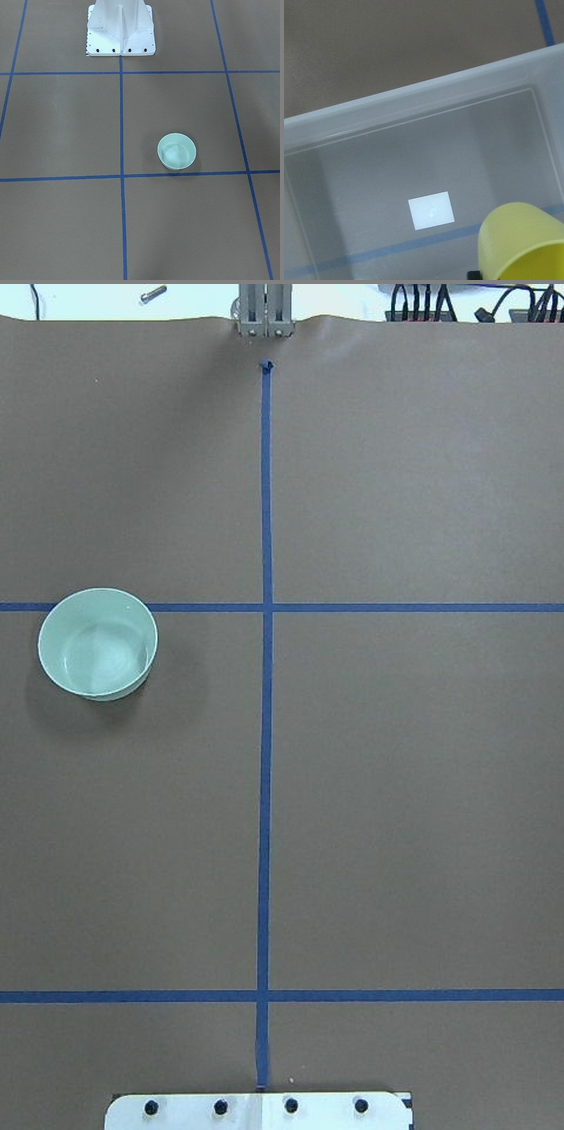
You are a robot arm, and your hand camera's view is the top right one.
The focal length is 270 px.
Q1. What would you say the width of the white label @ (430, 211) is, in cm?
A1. around 4.6 cm

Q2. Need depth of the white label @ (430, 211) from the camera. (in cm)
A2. around 30.3 cm

